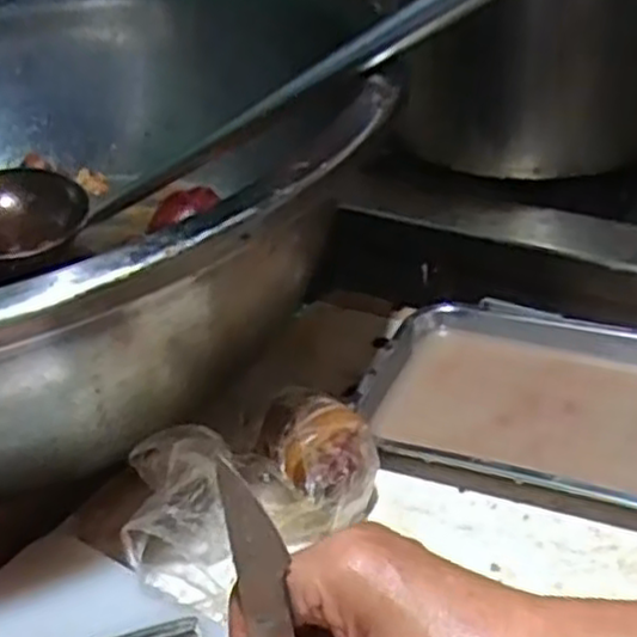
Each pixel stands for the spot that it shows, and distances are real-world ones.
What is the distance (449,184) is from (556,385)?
0.839m

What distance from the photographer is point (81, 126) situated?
923 millimetres

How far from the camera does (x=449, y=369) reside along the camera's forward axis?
64.4 cm

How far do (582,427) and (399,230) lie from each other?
819 millimetres

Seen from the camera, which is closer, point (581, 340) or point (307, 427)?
point (307, 427)

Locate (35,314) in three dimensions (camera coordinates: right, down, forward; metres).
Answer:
(-0.121, -0.001, 0.362)

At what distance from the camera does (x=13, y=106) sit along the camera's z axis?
927 mm

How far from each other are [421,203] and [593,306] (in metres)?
0.320

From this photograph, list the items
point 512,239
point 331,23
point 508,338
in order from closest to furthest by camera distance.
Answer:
point 508,338 < point 331,23 < point 512,239

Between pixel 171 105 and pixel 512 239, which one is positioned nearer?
pixel 171 105

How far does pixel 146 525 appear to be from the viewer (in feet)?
1.625

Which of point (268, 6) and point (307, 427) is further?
point (268, 6)

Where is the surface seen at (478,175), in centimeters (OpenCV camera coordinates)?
(26.1, -23.2, 141.5)

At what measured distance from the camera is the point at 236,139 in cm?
60.3

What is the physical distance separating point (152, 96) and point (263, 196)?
50.6cm

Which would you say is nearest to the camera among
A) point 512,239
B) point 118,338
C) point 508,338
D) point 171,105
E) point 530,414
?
point 118,338

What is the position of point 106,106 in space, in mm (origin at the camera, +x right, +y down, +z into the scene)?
(-219, -218, 893)

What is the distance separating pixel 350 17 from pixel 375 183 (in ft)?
2.288

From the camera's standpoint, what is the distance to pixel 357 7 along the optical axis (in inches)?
28.60

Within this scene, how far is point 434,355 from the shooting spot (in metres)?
0.659

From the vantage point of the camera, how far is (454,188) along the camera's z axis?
55.55 inches

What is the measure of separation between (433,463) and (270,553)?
290 millimetres

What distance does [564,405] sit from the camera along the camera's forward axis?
611 mm
